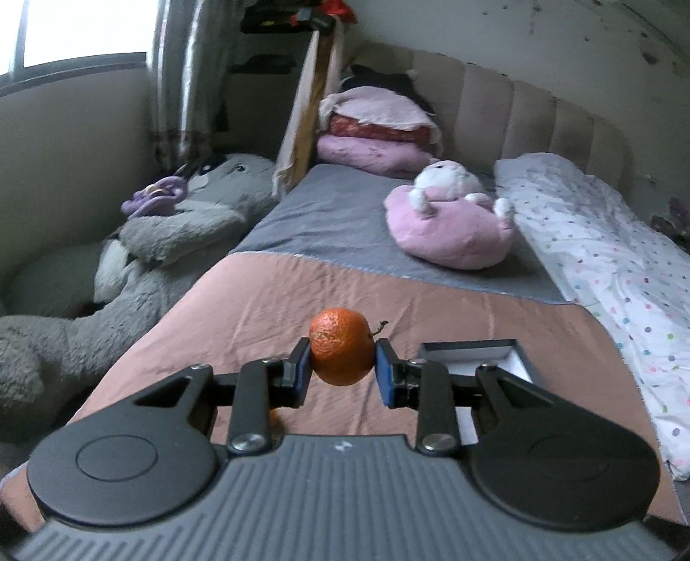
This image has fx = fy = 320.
Comparing the box at (470, 348) with the small orange tangerine at (342, 352), the nearer to the camera is the small orange tangerine.
From the viewpoint of this photo, pixel (286, 192) is 133.0 centimeters away.
From the lens, the pink bedspread at (242, 302) is about 50.9 centimeters away.
From the viewpoint of this photo, the dotted quilt at (613, 276) is 66.7 centimeters away.
Of the grey plush at (142, 259) and pixel (383, 205), the one farther from the camera is pixel (383, 205).
Looking at pixel (256, 260) and pixel (186, 242), the camera sits closer to pixel (256, 260).
Pixel (447, 214) sits 69.0 centimeters from the camera.
